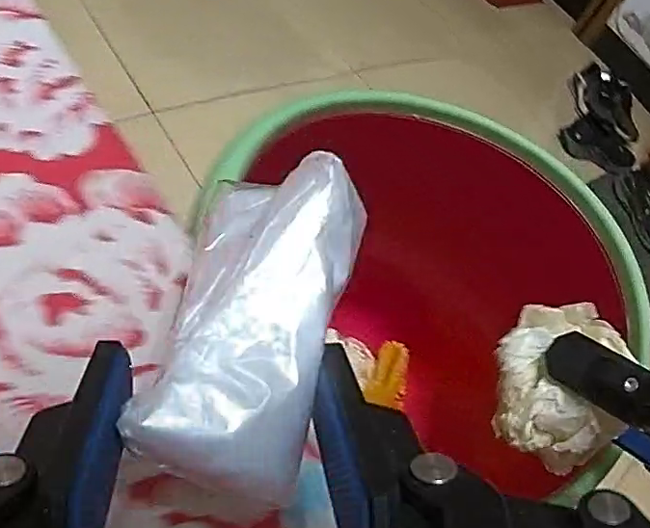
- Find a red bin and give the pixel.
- <636, 288>
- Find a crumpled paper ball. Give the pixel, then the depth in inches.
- <529, 399>, 8 in
